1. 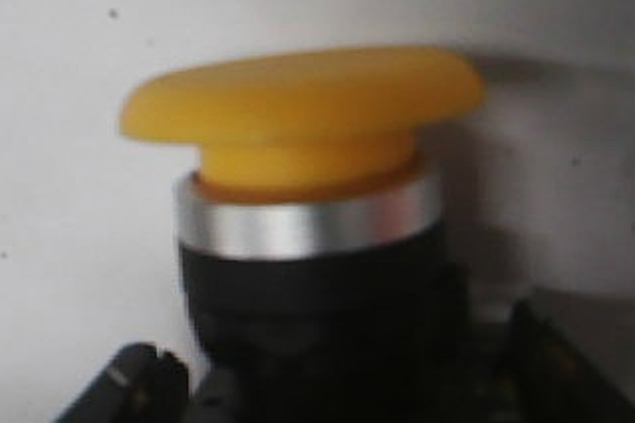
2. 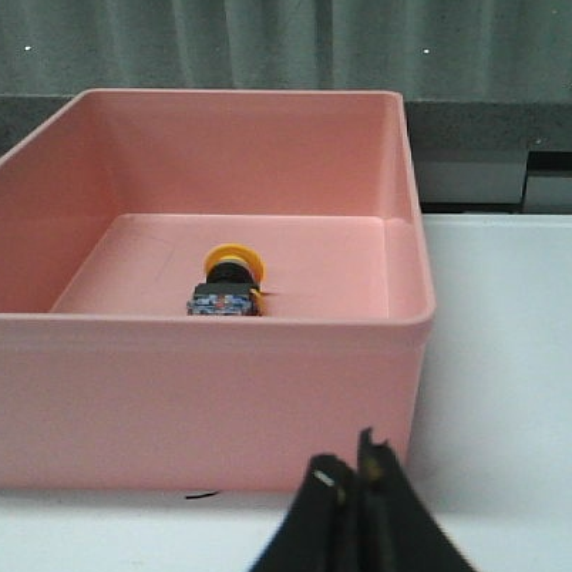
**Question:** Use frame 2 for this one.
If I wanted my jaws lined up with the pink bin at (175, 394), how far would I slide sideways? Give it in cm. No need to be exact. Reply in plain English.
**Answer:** For the fingers to line up with the pink bin at (175, 394), the hand should shift 7 centimeters to the left.

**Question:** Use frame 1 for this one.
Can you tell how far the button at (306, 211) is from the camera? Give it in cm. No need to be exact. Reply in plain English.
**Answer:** Looking through the camera, the button at (306, 211) is about 9 centimeters away.

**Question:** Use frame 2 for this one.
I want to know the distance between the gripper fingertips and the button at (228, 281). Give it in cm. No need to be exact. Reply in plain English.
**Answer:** Measured from the fingertips, the button at (228, 281) is 33 centimeters away.

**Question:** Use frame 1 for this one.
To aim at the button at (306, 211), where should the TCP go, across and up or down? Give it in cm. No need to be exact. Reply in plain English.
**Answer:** Before approaching the button at (306, 211), the arm must first move 0 centimeters to the left and 3 centimeters up.

